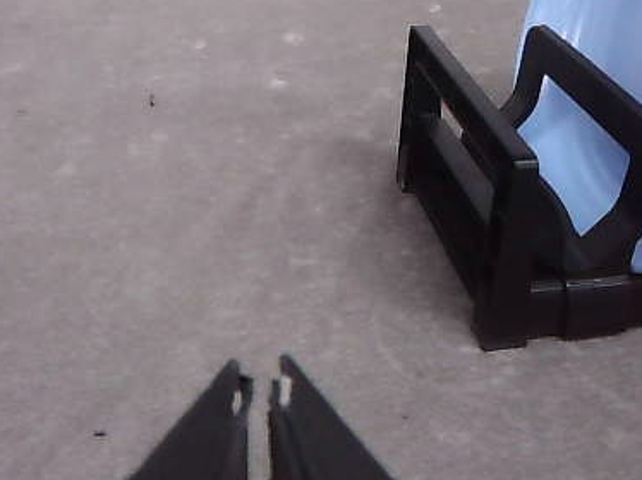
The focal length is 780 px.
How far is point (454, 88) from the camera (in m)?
0.297
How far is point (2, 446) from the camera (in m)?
0.256
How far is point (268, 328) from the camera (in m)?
0.299
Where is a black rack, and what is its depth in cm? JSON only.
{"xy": [539, 278], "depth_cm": 28.4}
